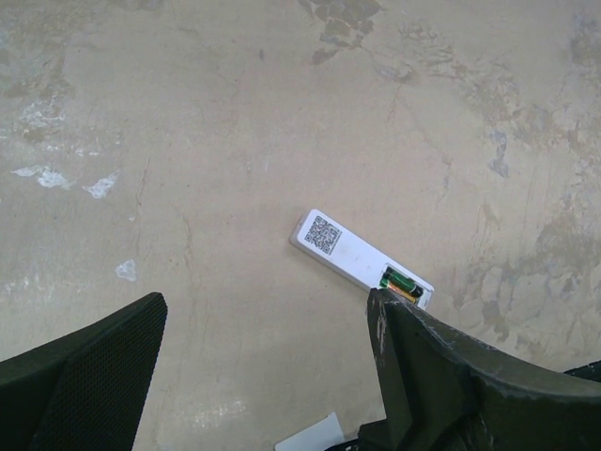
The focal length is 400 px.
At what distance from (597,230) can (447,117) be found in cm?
26.0

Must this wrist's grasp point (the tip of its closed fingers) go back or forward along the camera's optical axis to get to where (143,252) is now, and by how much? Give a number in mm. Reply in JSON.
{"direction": "forward", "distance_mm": 176}

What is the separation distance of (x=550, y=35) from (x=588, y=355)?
416 mm

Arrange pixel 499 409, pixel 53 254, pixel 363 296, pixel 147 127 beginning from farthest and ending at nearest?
1. pixel 363 296
2. pixel 147 127
3. pixel 53 254
4. pixel 499 409

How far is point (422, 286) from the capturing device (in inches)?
15.39

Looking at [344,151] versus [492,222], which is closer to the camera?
[344,151]

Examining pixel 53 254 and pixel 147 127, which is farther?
pixel 147 127

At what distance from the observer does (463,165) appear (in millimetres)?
456

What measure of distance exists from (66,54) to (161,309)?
29.0 centimetres

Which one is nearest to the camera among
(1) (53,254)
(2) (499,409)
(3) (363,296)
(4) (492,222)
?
(2) (499,409)

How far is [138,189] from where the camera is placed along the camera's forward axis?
1.080 feet

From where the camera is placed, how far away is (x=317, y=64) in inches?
16.02

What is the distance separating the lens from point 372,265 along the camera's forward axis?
0.373 metres

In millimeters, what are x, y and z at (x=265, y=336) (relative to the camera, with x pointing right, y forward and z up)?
(-31, 350, -97)

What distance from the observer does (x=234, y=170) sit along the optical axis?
1.183 feet

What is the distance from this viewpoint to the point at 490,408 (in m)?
0.065

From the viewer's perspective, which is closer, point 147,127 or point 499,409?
point 499,409

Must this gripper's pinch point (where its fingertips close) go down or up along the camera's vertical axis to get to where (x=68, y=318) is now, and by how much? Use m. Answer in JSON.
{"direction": "down", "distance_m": 0.044}

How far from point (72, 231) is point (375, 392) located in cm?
30.0

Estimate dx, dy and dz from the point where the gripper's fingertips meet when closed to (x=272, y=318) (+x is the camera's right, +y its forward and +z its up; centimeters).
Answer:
(-1.4, 20.7, -5.6)

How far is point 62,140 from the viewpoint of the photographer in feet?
1.030

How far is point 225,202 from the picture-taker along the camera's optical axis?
0.354 m

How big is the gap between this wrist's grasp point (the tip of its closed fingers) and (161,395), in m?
0.222

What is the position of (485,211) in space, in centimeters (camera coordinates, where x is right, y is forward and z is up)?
(21.0, 45.9, 1.5)

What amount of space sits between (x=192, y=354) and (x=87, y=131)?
20.0cm

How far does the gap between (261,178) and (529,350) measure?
1.171 feet

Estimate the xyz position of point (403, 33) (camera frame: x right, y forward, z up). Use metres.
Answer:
(0.115, 0.452, 0.214)
